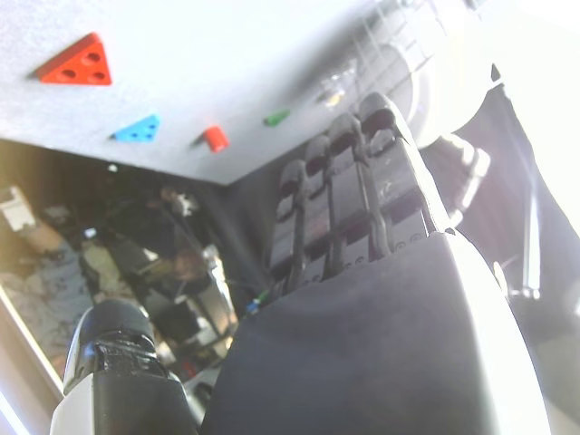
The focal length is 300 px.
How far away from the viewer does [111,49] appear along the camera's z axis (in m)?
0.228

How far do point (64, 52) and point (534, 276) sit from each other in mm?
747

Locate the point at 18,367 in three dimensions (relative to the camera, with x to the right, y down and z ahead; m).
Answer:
(-0.381, 0.178, 0.376)

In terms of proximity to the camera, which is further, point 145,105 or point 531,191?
point 531,191

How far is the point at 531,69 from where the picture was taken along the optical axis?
0.470 m

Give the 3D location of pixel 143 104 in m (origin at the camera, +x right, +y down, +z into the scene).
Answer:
(-0.179, -0.137, 0.319)

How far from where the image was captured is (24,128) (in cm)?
24.9

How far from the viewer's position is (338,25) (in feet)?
1.212

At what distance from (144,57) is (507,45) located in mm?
539

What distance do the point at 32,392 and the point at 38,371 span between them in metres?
0.028

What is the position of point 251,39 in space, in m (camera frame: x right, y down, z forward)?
(-0.061, -0.200, 0.308)

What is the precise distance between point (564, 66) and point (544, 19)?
7.5 cm

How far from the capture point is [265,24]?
29.7 cm

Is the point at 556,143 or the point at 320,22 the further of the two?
the point at 556,143

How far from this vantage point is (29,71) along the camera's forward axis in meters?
0.203

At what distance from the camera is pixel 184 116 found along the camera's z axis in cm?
39.1

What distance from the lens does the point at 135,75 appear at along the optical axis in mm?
270

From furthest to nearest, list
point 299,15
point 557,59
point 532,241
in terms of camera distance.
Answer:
point 532,241 → point 557,59 → point 299,15

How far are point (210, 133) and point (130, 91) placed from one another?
0.592 feet

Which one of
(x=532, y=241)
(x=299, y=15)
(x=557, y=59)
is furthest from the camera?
(x=532, y=241)

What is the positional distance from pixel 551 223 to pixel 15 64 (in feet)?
2.815

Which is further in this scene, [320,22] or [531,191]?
[531,191]

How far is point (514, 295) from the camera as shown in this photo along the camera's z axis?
564 millimetres
